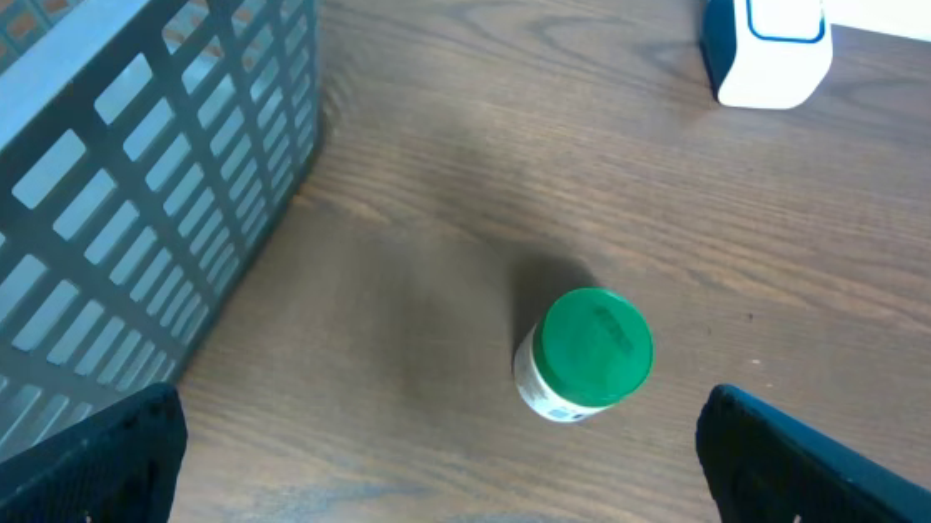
lateral correction for the basket near (124, 137) - Left
the basket near (124, 137) ahead of fingertips along the approach axis - 11 cm
